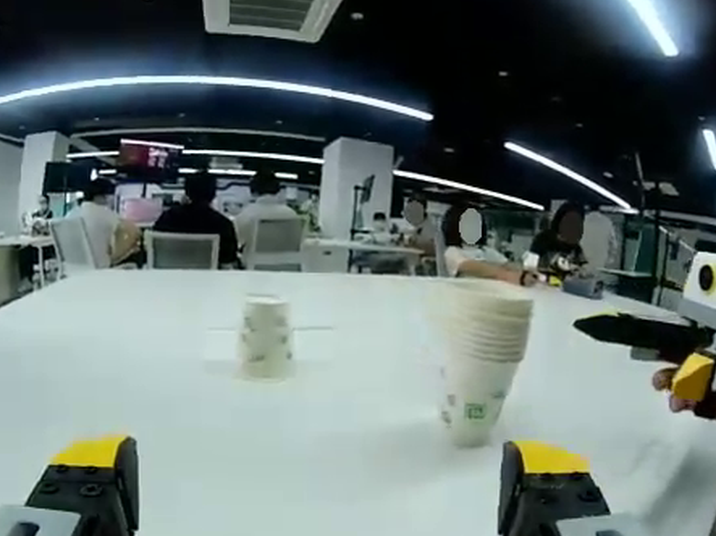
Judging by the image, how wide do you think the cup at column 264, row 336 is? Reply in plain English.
A grasp on the cup at column 264, row 336 requires a jaw opening of about 0.05 meters.
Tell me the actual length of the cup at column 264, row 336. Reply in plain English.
In real life, the cup at column 264, row 336 is about 0.09 meters long.
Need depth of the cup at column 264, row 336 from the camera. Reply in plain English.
The distance from the camera to the cup at column 264, row 336 is 0.35 meters.
